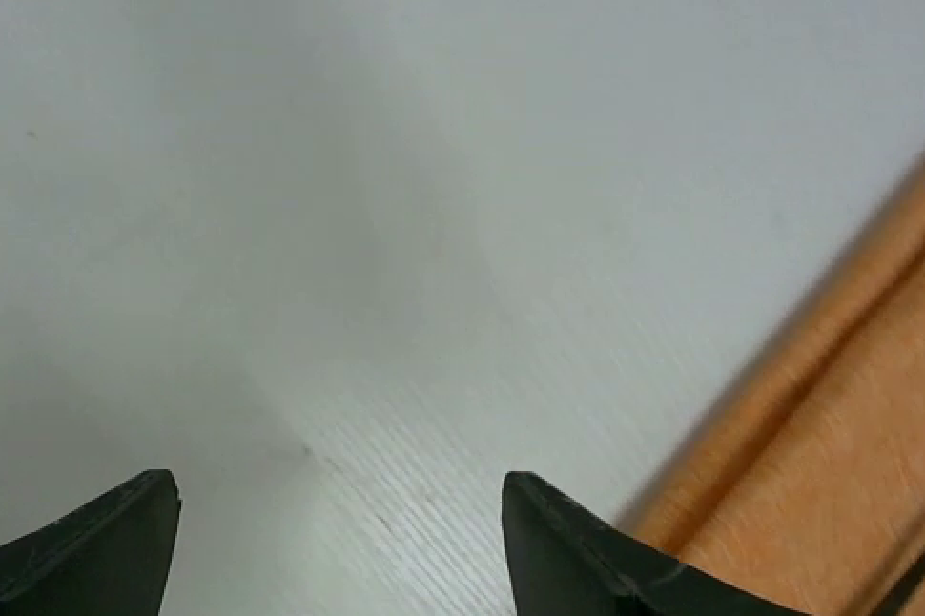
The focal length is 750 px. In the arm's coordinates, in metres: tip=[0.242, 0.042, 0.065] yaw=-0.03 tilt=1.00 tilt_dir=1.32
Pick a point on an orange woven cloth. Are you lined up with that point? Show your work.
Orange woven cloth: at (803, 498)
Going straight down, the gripper lands at: (286, 478)
Gap right in the image: about 0.164 m
Gap up in the image: about -0.008 m
Image right, in the arm's axes = (cos(yaw), sin(yaw)) = (cos(-0.03), sin(-0.03)) = (1.000, -0.030)
Image up, in the arm's axes = (-sin(yaw), cos(yaw)) = (0.030, 1.000)
Move = gap right * image right + gap up * image up = 0.164 * (1.000, -0.030) + (-0.008) * (0.030, 1.000) = (0.164, -0.013) m
New position = tip + move = (0.242, 0.042) + (0.164, -0.013) = (0.406, 0.029) m
Distance to move = sqrt(0.164^2 + (-0.013)^2) = 0.165 m
Lined up (within 0.02 m)? 0.165 >= 0.02, so no
